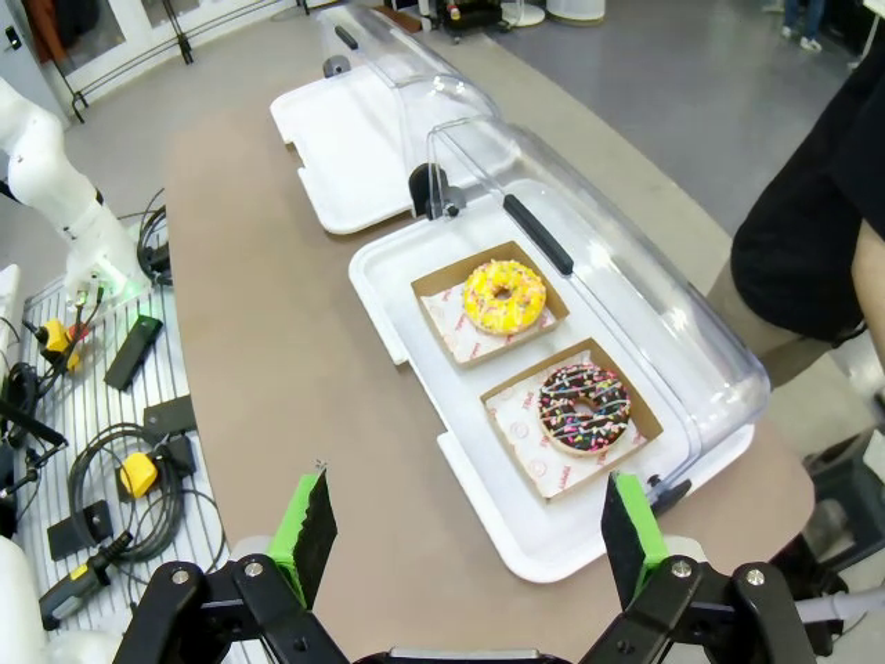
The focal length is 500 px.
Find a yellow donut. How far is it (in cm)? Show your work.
Pixel: (505, 293)
Opposite edges: (463, 297), (545, 297)
Apparent span = 545 − 463 = 82 px
True span ≈ 9.4 cm
Distance = focal length × true span / apparent span = 500 × 9.4 / 82 = 57.3 cm
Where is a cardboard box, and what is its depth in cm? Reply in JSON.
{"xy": [468, 345], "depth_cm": 56.4}
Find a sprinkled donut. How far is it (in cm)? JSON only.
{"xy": [582, 435], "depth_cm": 46.2}
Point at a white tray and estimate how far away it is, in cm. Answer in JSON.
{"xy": [545, 540], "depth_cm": 44.5}
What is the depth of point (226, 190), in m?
0.78
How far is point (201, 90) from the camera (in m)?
2.71
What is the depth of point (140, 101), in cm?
281.5
